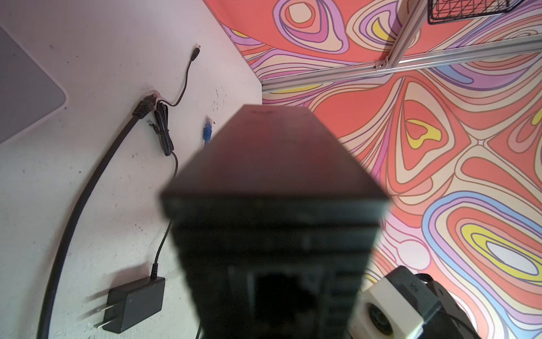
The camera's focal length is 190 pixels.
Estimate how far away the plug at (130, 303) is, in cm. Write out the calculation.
Actual size ≈ 4.2 cm
Edges: (121, 285), (140, 321)
Size in the image = √((140 - 121)² + (321 - 285)²) = 41 px
Distance = focal length · actual size / size in the image = 190 · 4.2 / 41 = 19.5 cm
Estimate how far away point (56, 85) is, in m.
0.147
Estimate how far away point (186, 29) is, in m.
0.325
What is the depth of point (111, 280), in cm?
19.9
